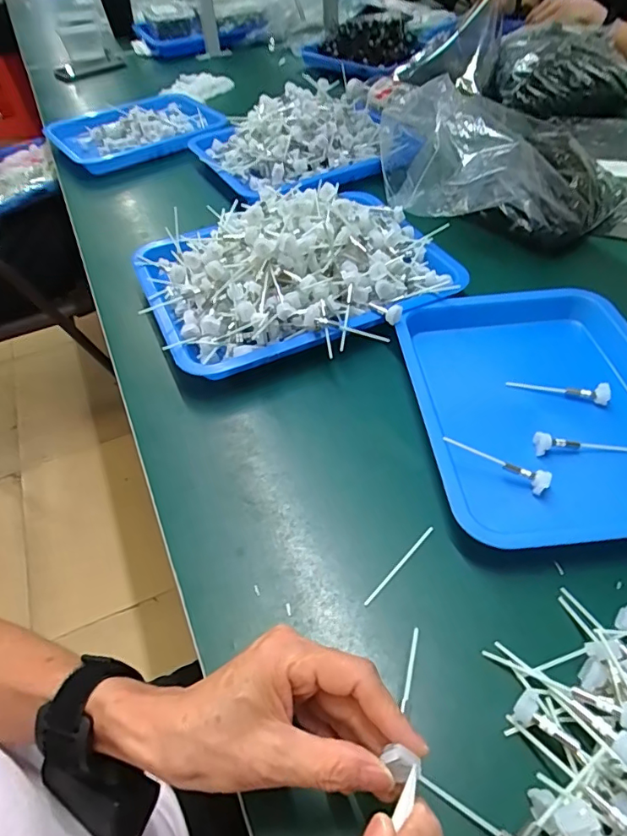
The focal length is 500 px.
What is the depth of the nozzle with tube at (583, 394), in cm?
46.7
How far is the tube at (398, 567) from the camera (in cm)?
36.7
